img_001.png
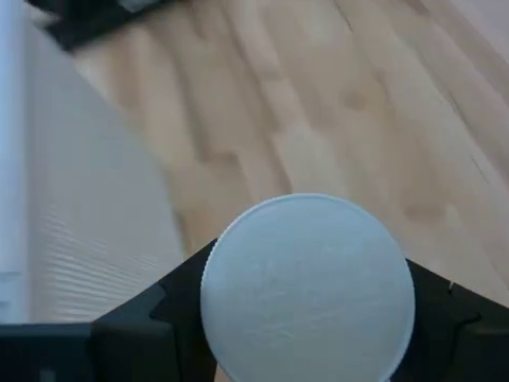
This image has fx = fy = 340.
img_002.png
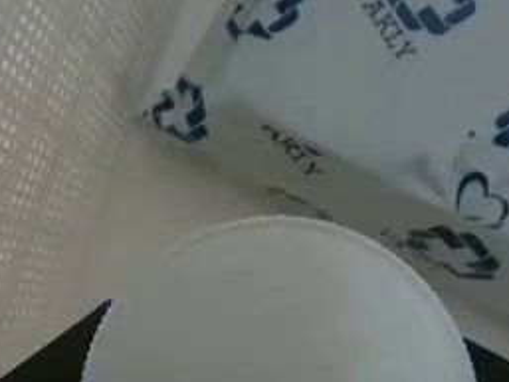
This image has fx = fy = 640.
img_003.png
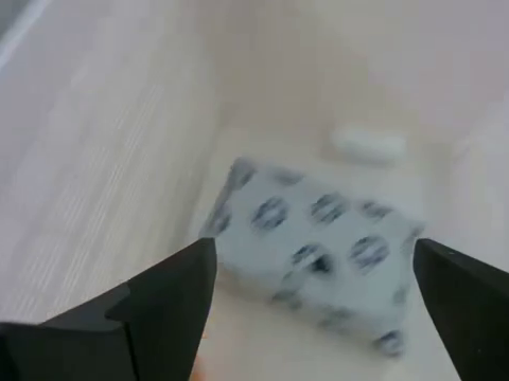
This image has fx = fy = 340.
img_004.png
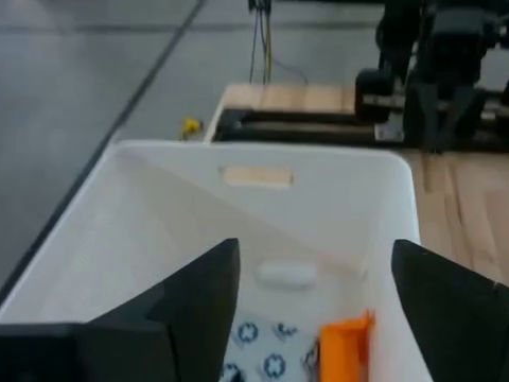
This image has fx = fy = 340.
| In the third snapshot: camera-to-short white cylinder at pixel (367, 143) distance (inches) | 13.9 |
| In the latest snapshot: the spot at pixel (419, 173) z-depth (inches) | 24.4 |
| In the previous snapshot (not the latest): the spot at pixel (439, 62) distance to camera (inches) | 10.6 |
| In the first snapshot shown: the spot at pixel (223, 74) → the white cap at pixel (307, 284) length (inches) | 19.4 |
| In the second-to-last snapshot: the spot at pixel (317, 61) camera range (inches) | 11.9 |
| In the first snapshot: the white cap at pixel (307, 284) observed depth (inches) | 2.7 |
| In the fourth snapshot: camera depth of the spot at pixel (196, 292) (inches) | 2.8 |
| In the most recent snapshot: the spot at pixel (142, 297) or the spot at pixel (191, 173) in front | spot at pixel (142, 297) |
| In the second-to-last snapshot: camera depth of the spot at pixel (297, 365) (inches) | 11.4 |
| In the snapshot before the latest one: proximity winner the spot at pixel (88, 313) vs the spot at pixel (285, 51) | spot at pixel (88, 313) |
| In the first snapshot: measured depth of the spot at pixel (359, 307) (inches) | 2.7 |
